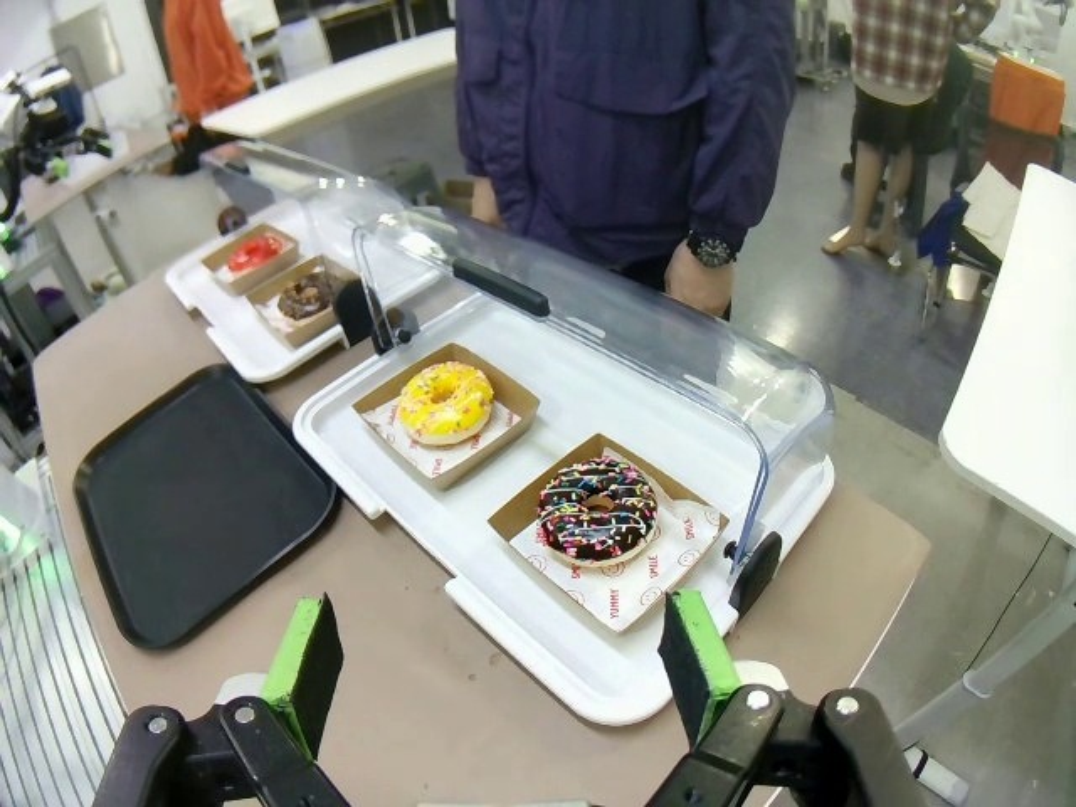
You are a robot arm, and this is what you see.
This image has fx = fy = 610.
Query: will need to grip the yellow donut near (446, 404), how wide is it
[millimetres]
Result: Close to 89 millimetres.
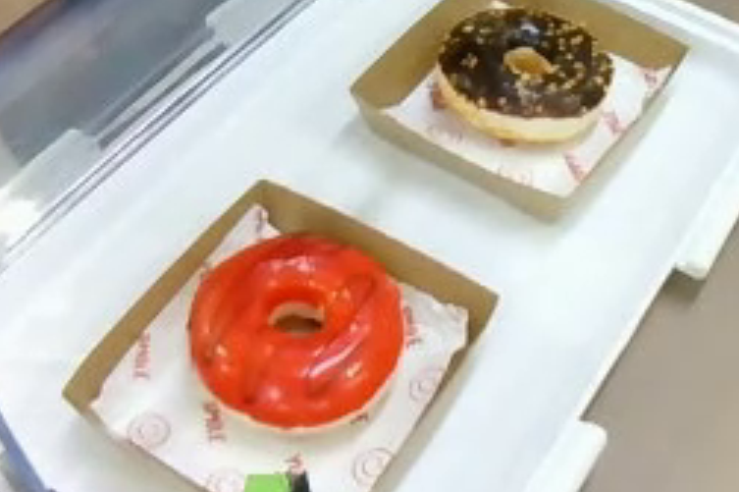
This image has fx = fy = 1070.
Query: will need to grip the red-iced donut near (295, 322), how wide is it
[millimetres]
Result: Close to 90 millimetres.
